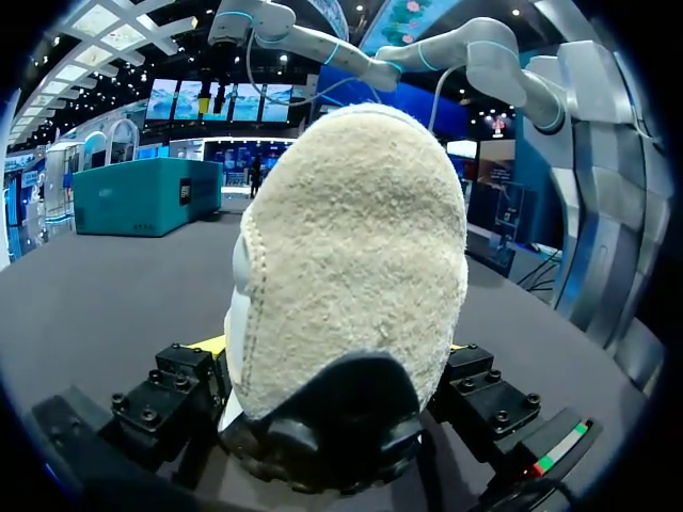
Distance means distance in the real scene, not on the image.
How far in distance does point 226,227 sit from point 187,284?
0.245m

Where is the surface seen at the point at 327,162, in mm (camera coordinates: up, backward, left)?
(22, -50, 2)

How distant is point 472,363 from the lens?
0.215 feet

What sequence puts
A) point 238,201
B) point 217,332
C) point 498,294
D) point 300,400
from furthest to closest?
point 238,201 → point 498,294 → point 217,332 → point 300,400

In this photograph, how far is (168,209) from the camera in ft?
1.057

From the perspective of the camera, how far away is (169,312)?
14.6 centimetres

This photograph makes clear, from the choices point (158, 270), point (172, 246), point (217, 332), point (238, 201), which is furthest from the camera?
point (238, 201)

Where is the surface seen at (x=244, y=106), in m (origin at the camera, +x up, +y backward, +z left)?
(3.555, -4.213, 2.136)

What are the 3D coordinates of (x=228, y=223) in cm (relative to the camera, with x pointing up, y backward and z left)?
(6.9, -45.1, 23.0)

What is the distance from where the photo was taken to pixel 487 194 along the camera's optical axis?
2.984 m

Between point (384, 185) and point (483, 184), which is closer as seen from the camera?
point (384, 185)

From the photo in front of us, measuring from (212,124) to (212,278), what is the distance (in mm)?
5834

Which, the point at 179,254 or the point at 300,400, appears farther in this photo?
the point at 179,254

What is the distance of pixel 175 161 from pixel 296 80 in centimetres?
547.5

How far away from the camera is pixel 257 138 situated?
459.2cm

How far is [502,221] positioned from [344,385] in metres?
2.587

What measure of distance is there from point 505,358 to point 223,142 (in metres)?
5.851

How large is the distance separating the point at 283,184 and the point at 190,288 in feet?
0.636

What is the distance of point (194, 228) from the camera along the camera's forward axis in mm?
383

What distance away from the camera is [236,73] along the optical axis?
3.780m

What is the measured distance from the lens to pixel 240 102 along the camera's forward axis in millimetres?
4160

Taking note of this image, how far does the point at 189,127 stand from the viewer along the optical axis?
4.078 metres

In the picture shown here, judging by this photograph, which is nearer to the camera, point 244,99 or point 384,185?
point 384,185
